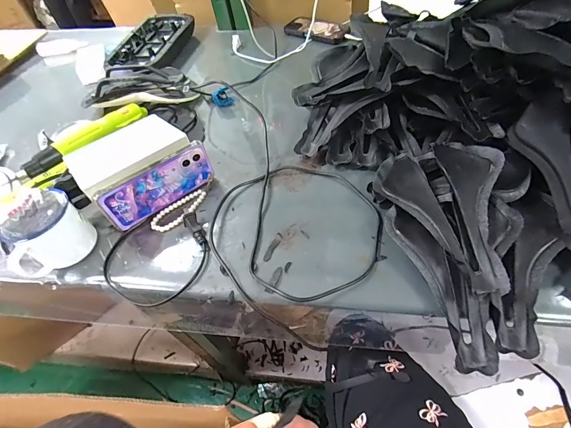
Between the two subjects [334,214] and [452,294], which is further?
[334,214]

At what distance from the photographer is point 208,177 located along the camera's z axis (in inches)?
21.87

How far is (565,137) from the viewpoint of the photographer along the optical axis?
411 mm

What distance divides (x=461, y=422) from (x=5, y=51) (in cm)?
127.6

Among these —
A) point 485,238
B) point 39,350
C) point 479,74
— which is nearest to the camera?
point 485,238

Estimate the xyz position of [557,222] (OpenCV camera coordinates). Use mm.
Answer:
(337, 10, 382)

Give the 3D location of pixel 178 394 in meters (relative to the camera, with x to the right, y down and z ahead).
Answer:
(-0.365, 0.625, 1.163)

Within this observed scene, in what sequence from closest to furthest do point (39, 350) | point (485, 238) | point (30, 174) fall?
point (485, 238) < point (30, 174) < point (39, 350)

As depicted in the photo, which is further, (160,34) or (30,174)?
(160,34)

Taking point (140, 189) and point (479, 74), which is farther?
point (140, 189)

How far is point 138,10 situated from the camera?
5.766 feet

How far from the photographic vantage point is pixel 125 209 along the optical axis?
0.494m

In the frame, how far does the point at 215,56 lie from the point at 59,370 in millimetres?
1220

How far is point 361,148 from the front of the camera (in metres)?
0.555

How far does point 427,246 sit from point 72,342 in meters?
1.187

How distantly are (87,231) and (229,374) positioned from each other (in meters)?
0.716

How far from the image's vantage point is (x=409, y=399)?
42.5 cm

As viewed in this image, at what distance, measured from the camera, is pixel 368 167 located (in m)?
0.538

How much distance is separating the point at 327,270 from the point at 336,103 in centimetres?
30.4

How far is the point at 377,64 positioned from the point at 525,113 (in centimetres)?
22.4

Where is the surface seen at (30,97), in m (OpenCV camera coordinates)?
(-0.642, -0.296, 0.879)

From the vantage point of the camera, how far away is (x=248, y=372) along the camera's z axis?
1.023 metres

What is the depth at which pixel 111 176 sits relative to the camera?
47.2 centimetres
